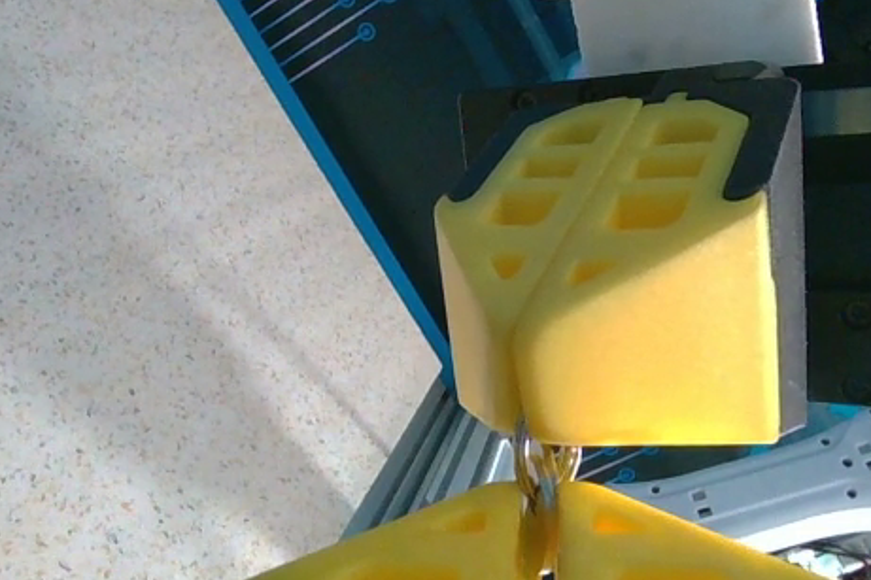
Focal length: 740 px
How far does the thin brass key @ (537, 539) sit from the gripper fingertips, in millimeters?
approximately 8 mm

